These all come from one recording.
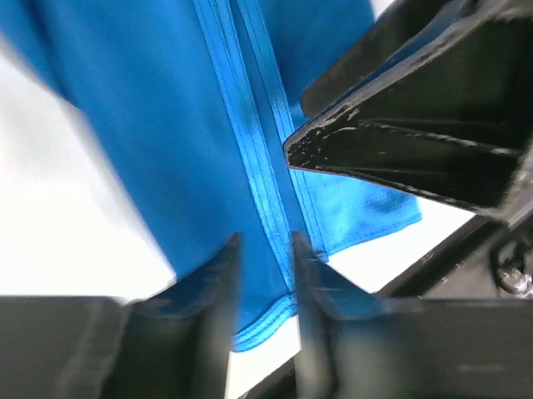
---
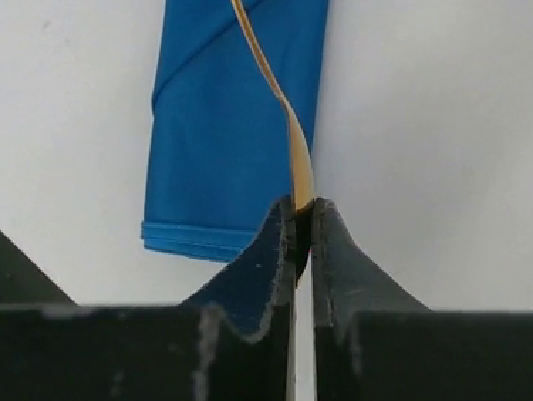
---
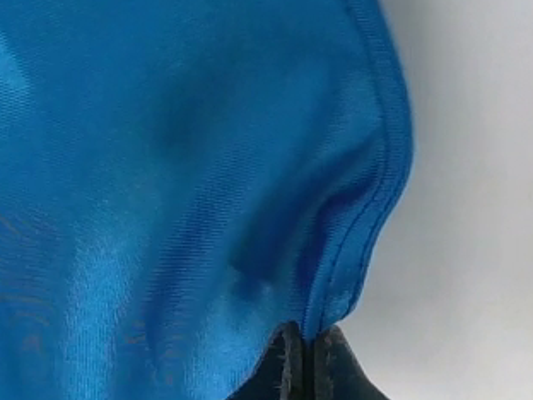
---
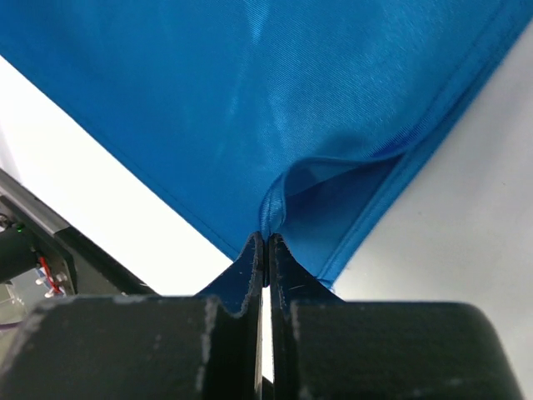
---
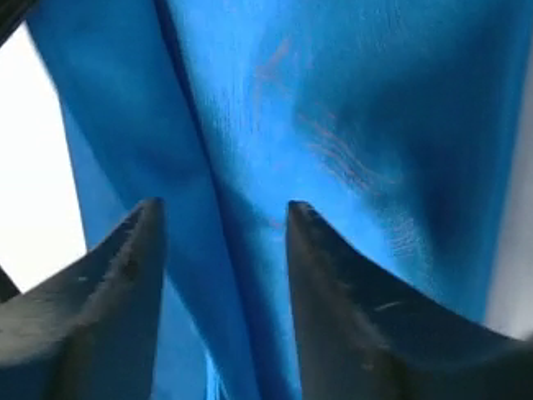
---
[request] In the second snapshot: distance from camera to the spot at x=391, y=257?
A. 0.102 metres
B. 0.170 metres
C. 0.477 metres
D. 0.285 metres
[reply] D.
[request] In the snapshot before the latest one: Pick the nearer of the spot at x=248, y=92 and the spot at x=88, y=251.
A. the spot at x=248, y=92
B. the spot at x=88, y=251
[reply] A.
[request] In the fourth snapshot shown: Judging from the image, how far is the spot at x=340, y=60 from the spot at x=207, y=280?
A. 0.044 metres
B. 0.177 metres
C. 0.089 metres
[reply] B.
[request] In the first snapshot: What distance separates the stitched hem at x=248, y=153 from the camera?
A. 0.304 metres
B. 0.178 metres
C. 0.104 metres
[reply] B.
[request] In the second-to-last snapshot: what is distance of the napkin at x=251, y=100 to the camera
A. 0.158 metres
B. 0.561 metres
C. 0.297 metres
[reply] A.
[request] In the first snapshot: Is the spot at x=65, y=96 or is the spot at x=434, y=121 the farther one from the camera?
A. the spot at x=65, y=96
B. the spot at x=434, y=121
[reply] A.
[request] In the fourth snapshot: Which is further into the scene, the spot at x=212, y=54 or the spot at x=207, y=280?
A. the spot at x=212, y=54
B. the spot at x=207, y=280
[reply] B.
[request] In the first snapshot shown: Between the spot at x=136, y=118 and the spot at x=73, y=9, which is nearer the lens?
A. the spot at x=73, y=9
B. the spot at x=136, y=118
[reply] A.
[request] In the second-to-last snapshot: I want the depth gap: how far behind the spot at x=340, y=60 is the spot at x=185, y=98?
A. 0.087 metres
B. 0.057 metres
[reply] B.
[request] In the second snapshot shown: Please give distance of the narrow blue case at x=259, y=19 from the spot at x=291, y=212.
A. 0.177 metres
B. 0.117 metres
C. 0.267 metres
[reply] A.
